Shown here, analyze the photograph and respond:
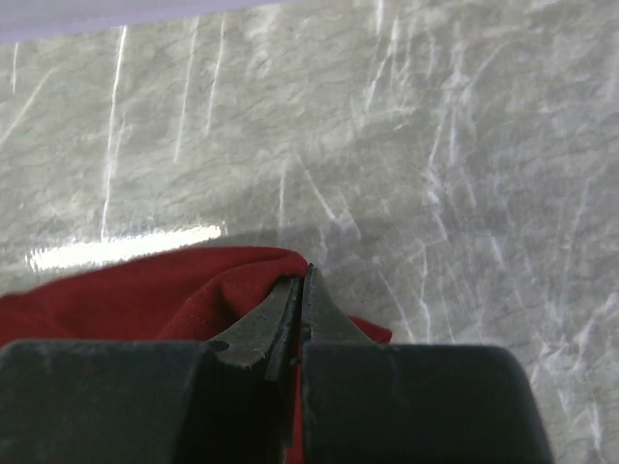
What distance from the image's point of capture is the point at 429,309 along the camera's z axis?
9.67 inches

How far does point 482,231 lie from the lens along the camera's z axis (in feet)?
0.797

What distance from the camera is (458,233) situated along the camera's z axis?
0.243 m

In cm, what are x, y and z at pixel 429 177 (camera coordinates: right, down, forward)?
(7.1, -3.3, 24.1)

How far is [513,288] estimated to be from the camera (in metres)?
0.245

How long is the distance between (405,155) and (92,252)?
0.211 m

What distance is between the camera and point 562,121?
0.784ft

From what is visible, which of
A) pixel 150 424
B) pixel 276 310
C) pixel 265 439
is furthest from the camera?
pixel 276 310

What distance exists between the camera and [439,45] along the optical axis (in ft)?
0.776

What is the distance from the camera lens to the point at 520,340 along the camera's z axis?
24.7 cm

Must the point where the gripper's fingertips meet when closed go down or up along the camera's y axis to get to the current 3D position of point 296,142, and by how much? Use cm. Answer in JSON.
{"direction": "up", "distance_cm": 7.4}

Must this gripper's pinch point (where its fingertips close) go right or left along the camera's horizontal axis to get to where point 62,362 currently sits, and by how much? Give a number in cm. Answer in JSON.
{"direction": "left", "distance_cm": 1.7}

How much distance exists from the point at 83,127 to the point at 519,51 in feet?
0.918

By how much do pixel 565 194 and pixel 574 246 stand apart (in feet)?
0.111

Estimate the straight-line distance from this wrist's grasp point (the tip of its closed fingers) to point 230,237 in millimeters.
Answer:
107

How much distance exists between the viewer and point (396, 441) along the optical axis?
1.14 inches

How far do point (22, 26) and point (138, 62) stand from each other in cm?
7.2

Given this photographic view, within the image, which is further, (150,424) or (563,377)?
(563,377)

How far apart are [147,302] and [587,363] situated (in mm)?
289

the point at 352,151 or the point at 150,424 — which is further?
the point at 352,151

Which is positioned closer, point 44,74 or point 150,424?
point 150,424

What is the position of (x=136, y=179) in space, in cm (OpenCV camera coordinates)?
(-11.5, -3.2, 24.1)

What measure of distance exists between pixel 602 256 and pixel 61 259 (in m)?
0.351

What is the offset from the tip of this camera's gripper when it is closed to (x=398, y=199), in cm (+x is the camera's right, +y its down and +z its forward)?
(5.7, -3.8, 9.3)

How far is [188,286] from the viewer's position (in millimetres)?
239

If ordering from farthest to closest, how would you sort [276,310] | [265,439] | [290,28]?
[290,28], [276,310], [265,439]

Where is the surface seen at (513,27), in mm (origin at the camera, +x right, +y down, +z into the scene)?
(123, -127, 236)
